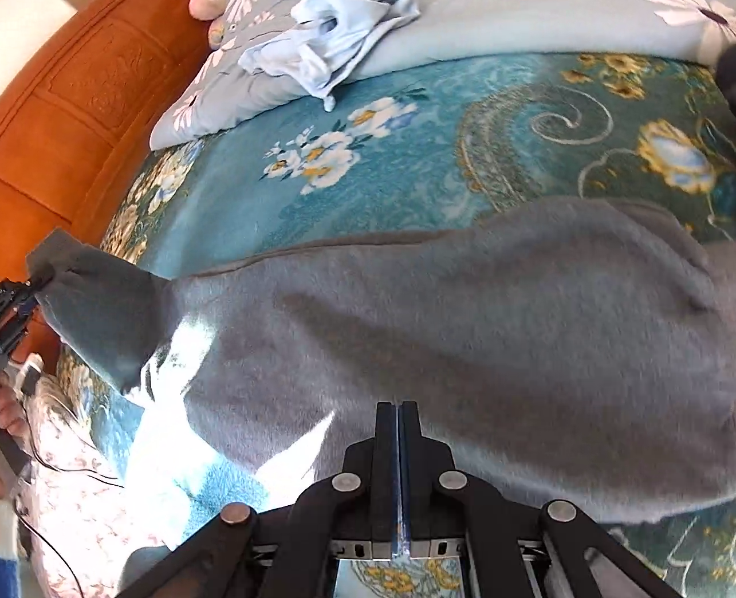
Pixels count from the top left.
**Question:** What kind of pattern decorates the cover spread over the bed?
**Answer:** Flowers and swirling scrolls

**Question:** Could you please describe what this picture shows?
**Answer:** A large grey piece of fabric is spread across a bed with a teal floral cover, with one gripper in the foreground and another holding the fabric's left end.

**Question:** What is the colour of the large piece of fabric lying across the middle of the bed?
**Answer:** Grey

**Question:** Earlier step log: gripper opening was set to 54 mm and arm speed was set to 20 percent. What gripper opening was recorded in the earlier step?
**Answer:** The gripper opening was recorded as 54 mm.

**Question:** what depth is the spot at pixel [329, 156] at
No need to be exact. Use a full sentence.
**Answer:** The spot at pixel [329, 156] sits 40 centimeters from the camera.

